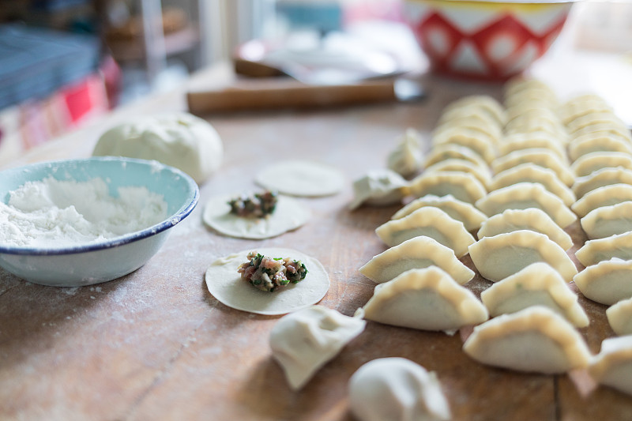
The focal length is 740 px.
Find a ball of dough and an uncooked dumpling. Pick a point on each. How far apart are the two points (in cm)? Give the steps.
Ball of dough: at (167, 143), depth ≈ 68.3 cm
Uncooked dumpling: at (424, 302), depth ≈ 48.6 cm
Difference in the image plane ≈ 24.2 cm
Depth difference = 68.3 - 48.6 = 19.7 cm
Straight-line distance = √(difference in the image plane² + depth difference²) = √(24.2² + 19.7²) = 31.2 cm
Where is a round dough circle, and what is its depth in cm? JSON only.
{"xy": [263, 299], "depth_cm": 52.2}
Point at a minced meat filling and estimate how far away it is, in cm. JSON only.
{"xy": [272, 271], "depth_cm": 52.8}
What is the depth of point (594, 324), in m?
0.50
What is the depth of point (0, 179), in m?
0.56
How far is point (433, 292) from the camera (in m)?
0.48
